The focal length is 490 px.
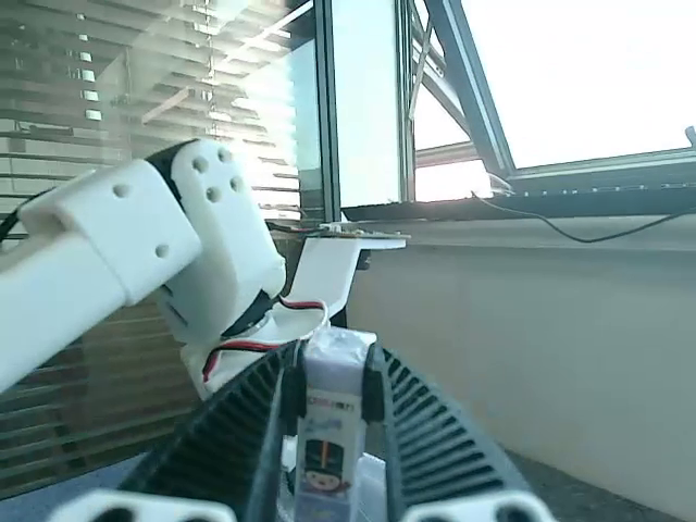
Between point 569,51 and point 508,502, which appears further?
point 569,51

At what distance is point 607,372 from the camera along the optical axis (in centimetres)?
49.4

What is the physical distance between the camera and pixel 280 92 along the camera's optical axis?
28.69 inches

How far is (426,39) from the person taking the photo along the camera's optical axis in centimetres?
88.8

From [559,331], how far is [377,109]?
18.24 inches

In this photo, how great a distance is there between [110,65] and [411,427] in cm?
64.0

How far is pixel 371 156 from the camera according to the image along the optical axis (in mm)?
795

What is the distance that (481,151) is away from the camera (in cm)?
93.2

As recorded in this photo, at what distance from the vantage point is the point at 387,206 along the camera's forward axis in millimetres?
650

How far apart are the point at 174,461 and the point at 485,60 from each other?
0.925m

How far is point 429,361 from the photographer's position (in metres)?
0.682

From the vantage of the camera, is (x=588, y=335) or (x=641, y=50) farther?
(x=641, y=50)

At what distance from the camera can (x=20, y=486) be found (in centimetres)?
56.6

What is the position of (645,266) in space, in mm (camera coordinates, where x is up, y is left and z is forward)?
(-5, -262, 454)

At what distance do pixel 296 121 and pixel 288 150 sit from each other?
4.8 centimetres

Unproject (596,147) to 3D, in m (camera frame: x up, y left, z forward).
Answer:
(0.194, -0.399, 0.836)

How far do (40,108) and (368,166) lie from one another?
0.443m

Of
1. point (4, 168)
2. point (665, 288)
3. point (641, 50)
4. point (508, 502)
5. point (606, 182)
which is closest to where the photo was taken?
point (508, 502)

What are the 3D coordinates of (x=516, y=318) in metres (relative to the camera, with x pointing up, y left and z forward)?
(-0.065, -0.178, 0.566)

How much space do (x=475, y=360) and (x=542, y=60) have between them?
20.51 inches

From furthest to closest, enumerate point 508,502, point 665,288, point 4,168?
point 4,168
point 665,288
point 508,502

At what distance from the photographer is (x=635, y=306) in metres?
0.466

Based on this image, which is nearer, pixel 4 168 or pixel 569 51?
pixel 4 168
